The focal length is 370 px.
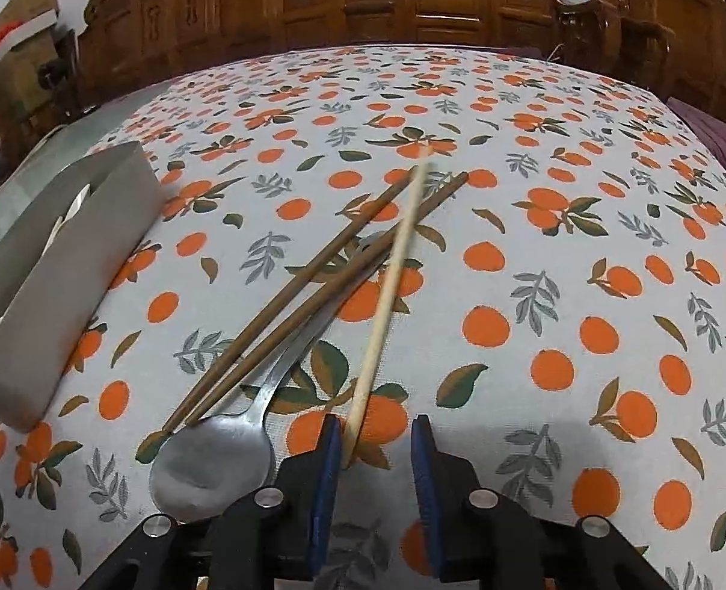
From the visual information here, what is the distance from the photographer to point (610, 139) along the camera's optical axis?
0.876 feet

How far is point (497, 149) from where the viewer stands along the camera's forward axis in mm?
250

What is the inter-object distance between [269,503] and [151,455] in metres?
0.091

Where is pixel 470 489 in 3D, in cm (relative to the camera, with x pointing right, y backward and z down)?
(2.6, -7.9, 4.7)

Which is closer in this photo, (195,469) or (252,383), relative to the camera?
(195,469)

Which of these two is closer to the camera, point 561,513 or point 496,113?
point 561,513

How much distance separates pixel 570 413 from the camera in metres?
0.121

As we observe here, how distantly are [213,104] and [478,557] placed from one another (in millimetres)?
514

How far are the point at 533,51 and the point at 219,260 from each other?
114.1 cm

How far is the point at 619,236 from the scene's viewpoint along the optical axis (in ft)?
0.597

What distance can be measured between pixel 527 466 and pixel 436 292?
0.281 feet

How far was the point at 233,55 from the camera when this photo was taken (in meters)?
1.119

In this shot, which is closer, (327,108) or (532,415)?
(532,415)

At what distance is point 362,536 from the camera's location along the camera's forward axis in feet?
0.339

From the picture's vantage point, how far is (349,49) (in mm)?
518

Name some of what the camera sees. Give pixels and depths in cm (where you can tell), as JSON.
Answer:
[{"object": "metal spoon", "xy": [218, 461], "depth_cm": 12.2}, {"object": "bench", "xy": [639, 31]}, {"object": "pale chopstick", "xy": [390, 286], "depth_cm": 16.8}]

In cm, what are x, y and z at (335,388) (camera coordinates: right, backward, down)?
(-1.1, -14.1, 3.6)

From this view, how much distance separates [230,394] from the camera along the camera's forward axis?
144 millimetres
